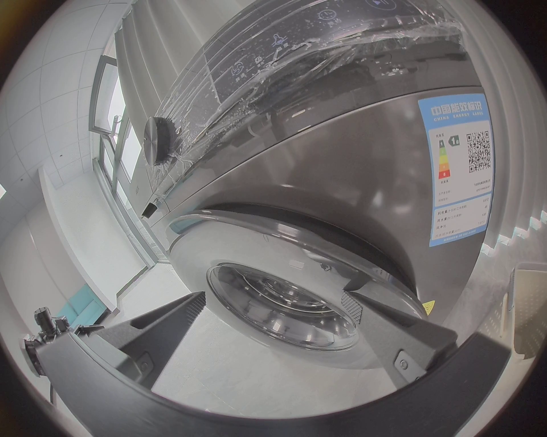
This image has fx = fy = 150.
<question>Camera-to-point at (349, 236) range (millimetres)? No need to be exact.</question>
<answer>106 mm.</answer>
<question>How far back from the lens is the point at (369, 136) (millimetres)? No need to be exact.</question>
<answer>71 mm.</answer>
<question>So how far away from us is the point at (336, 145) in this picture (millimetres)? No need to be exact.</question>
<answer>82 mm.</answer>
<question>How do the point at (230, 177) and the point at (198, 194) compare, which is closer to the camera?</question>
<answer>The point at (230, 177).</answer>
